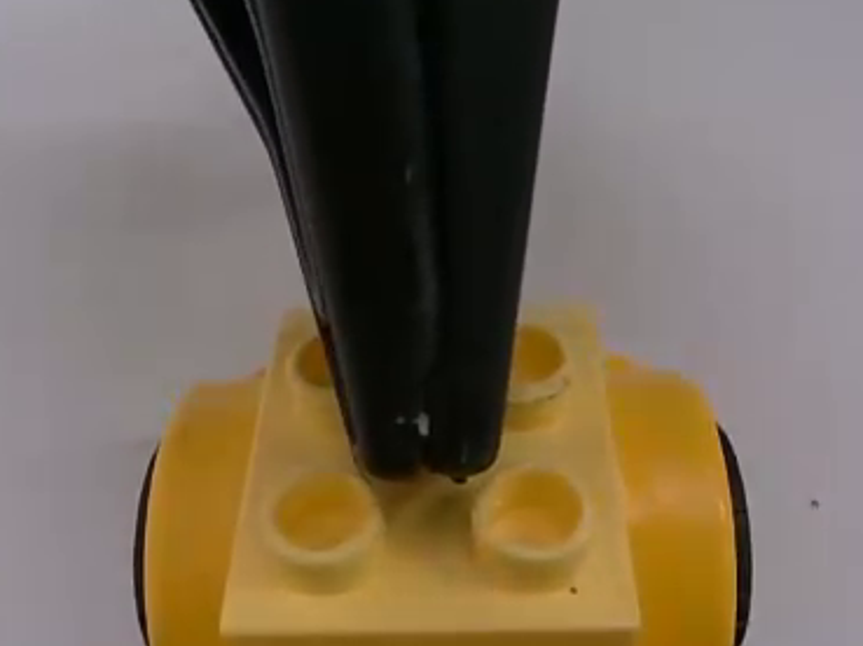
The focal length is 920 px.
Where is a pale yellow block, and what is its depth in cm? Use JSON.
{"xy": [431, 637], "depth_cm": 7.2}
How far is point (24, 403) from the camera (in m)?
0.136
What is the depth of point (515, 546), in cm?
7.3
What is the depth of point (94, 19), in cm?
21.0
